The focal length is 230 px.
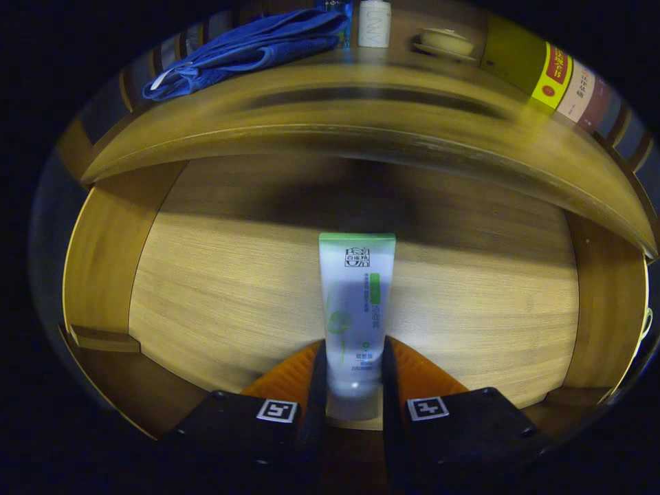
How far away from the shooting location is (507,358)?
0.342ft

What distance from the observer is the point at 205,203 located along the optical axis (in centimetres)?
17.7

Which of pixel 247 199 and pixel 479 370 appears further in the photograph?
pixel 247 199

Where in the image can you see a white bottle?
[375, 24]

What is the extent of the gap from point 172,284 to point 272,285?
0.318 ft

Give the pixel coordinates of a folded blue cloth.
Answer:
(247, 48)

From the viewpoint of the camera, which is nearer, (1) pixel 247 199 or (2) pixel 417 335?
(2) pixel 417 335

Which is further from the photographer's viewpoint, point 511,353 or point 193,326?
point 193,326

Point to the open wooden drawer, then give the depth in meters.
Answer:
(233, 275), 0.151 meters

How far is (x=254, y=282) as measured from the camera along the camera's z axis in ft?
0.485

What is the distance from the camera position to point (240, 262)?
154mm

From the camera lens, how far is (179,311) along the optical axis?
0.147 meters

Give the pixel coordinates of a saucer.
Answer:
(452, 54)

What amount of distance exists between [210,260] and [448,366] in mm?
190

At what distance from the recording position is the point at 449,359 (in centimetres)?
11.3

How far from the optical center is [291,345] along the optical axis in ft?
0.432

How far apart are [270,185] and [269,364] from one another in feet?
0.499

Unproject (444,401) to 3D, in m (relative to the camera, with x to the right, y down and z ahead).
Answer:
(0.039, 0.064, 0.054)

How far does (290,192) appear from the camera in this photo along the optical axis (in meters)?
0.167

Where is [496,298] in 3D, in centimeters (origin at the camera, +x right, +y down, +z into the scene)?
(11.5, 4.0, 12.2)

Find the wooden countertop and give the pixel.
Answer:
(364,96)

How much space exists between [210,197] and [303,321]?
0.476ft
